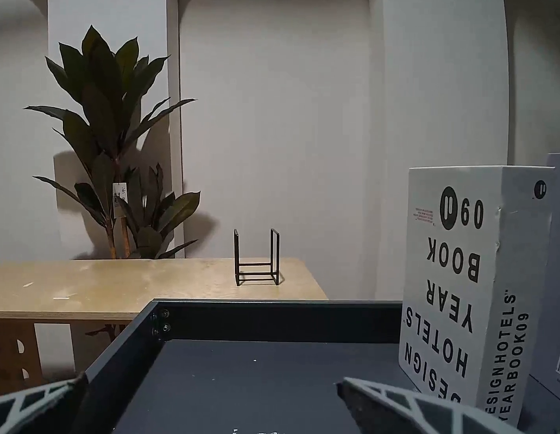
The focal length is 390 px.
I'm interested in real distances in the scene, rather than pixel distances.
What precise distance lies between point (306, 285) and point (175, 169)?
789mm

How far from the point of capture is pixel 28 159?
1608 mm

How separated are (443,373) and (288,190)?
138.4cm

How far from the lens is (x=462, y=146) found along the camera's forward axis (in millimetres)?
1511

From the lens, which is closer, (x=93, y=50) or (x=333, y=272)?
(x=93, y=50)

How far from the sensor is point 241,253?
1.71 metres

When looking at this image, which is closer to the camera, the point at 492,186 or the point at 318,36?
the point at 492,186

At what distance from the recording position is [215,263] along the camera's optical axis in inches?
51.28

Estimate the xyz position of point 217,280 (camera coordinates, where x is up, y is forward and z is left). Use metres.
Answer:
(-0.179, 1.096, 0.176)

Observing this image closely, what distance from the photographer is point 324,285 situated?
1.73 meters

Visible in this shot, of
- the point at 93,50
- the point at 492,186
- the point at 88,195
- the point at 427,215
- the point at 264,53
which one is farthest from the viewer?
the point at 264,53

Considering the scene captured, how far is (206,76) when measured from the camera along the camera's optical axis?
5.375 feet

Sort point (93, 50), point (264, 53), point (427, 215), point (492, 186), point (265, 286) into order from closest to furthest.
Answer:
point (492, 186) → point (427, 215) → point (265, 286) → point (93, 50) → point (264, 53)

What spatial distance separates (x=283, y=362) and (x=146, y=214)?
1.13 m

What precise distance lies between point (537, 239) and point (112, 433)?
14.41 inches

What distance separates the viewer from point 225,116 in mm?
1655

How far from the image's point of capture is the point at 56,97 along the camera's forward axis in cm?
158.4

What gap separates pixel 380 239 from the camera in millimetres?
1528

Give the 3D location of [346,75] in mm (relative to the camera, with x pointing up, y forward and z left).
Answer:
(584, 1657, -279)

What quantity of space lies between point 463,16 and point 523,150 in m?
0.64

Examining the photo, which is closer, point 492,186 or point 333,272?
point 492,186

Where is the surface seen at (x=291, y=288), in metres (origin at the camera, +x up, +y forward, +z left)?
(-0.185, 1.020, -0.036)

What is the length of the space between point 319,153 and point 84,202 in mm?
972
